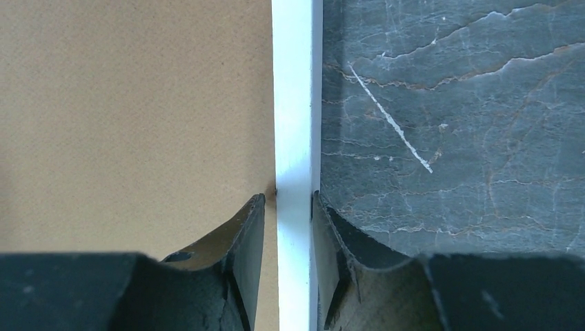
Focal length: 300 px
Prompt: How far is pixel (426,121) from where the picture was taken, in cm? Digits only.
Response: 14.6

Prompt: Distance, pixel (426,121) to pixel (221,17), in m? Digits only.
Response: 0.115

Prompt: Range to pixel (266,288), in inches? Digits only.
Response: 7.3

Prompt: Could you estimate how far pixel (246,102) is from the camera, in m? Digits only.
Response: 0.158

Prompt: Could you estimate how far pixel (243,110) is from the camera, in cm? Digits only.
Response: 16.0

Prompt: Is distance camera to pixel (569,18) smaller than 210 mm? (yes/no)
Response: yes

